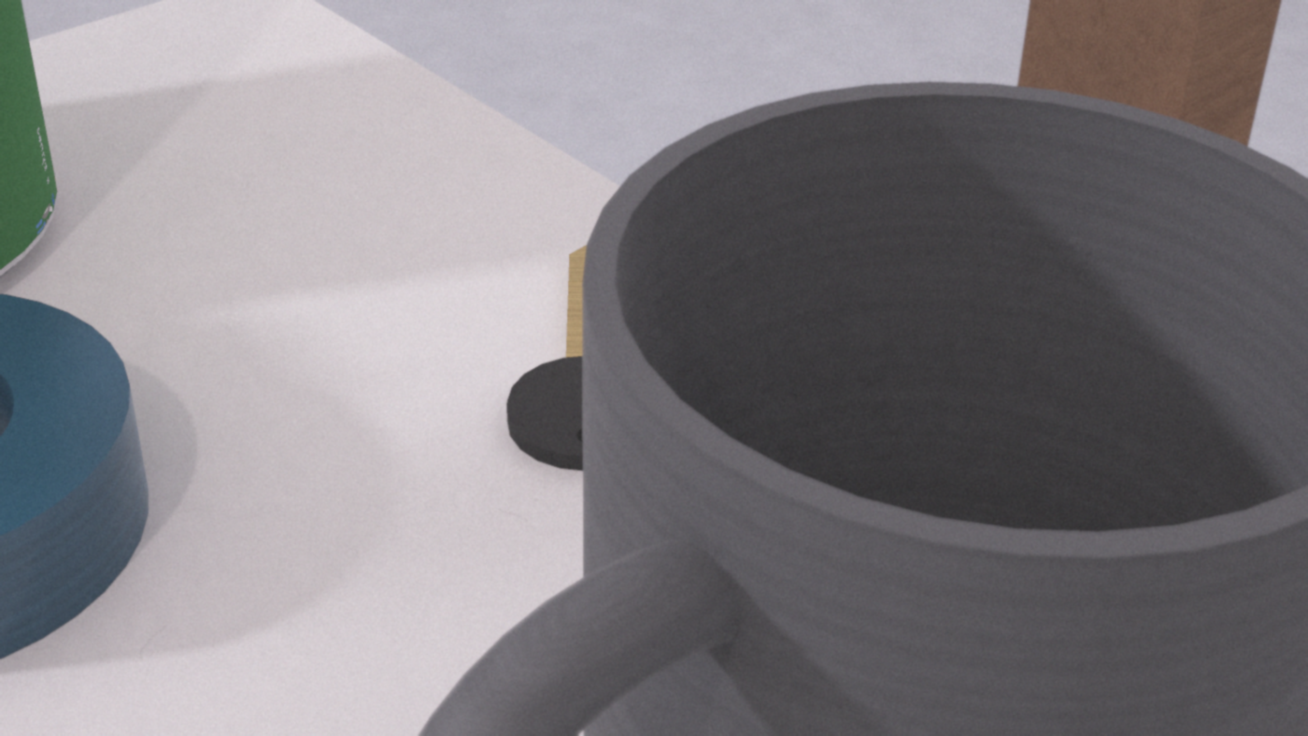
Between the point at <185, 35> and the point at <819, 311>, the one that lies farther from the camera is the point at <185, 35>.
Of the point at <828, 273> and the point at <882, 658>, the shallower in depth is the point at <882, 658>.
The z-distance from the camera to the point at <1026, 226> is 0.21 m.
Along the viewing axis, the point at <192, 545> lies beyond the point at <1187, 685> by 0.11 m.
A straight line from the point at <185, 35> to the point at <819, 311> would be 0.21 m long.
